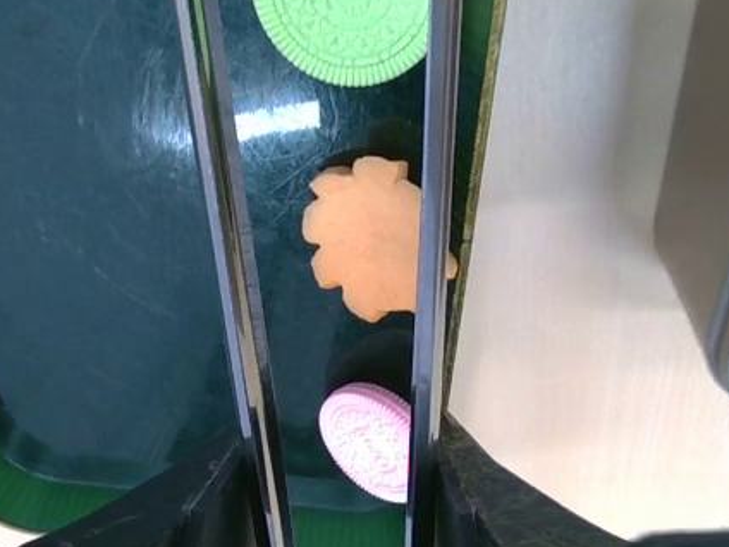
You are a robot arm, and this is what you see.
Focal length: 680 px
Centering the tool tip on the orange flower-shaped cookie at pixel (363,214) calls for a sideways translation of 3 mm right.
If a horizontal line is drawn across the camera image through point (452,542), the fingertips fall above it.
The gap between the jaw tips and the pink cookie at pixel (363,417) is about 64 mm.
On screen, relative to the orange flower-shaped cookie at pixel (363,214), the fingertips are lower.
